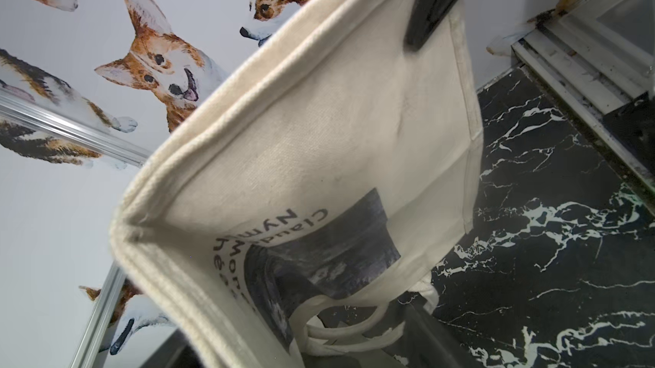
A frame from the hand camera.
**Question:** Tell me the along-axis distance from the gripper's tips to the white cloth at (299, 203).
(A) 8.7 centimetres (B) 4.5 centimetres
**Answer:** B

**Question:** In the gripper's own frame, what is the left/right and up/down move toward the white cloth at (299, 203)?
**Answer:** Left: 0.6 centimetres; up: 1.8 centimetres

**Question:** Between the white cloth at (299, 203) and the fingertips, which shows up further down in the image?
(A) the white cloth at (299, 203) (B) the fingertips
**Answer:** B

